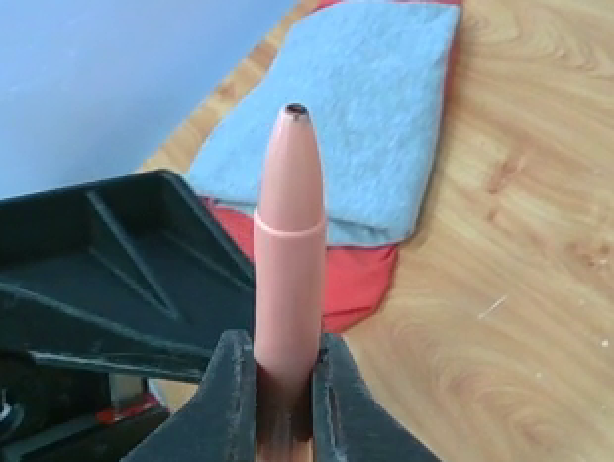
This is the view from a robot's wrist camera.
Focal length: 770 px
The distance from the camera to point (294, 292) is 4.5 inches.
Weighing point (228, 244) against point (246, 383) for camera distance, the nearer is point (246, 383).
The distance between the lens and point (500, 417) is 17.0 inches.
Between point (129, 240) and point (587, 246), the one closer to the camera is point (129, 240).
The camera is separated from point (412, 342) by 19.2 inches.
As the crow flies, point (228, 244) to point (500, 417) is 11.5 inches.
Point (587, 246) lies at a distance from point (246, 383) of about 15.1 inches.
